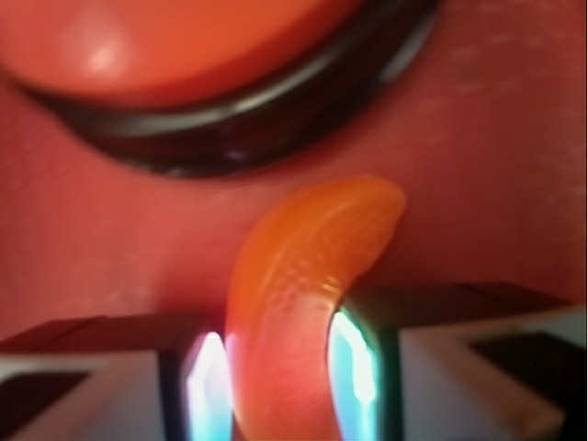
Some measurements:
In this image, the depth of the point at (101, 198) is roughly 7 cm.
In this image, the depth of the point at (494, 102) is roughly 6 cm.
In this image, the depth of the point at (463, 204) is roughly 6 cm.
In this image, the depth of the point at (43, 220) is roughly 7 cm.
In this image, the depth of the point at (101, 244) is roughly 7 cm.
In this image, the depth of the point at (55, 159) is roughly 7 cm.
